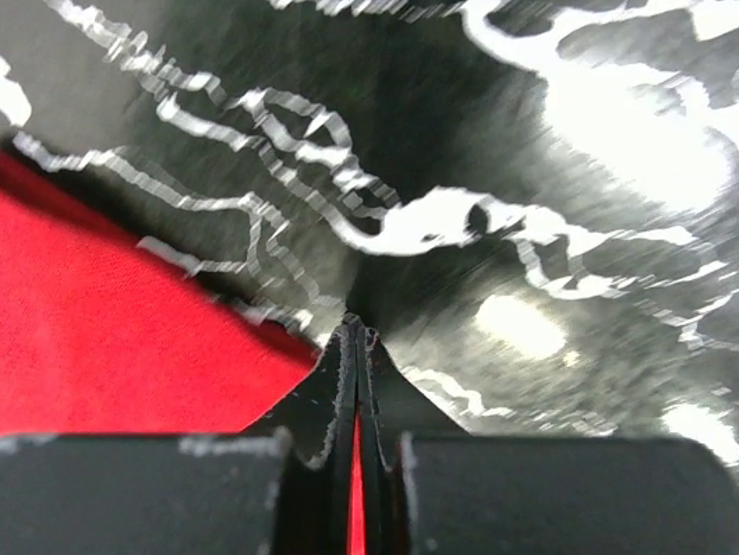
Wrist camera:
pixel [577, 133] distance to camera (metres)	0.117
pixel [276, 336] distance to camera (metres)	0.154
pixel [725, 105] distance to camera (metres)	0.109
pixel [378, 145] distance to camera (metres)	0.125
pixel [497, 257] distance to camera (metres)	0.134
